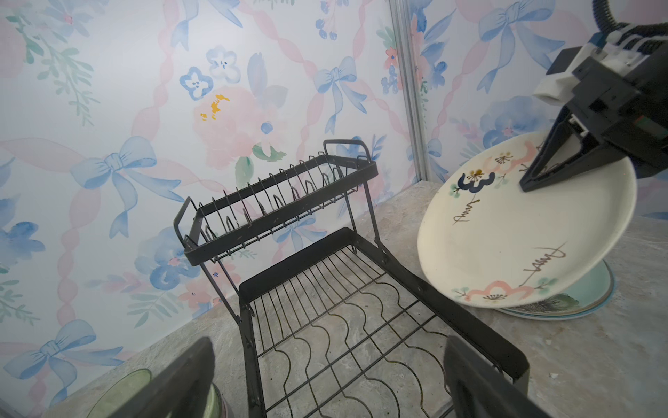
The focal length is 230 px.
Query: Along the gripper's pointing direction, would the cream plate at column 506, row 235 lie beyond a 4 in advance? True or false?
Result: True
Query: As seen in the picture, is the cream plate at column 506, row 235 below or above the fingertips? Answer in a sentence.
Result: In the picture, the cream plate at column 506, row 235 is above the fingertips.
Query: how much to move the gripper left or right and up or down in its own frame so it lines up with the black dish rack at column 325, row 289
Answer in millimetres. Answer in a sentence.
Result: The sideways and vertical offset from the gripper's axis to the black dish rack at column 325, row 289 is 2 mm to the left and 260 mm down.
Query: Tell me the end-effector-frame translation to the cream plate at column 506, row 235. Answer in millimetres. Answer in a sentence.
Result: In the end effector's own frame, reaching the cream plate at column 506, row 235 takes a move of 193 mm to the right, 43 mm down and 150 mm forward.
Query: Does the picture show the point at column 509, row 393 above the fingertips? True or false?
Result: False.
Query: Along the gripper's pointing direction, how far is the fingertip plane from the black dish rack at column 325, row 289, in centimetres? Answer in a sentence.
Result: Measured along the approach axis, the fingertips are short of the black dish rack at column 325, row 289 by 30.8 cm.
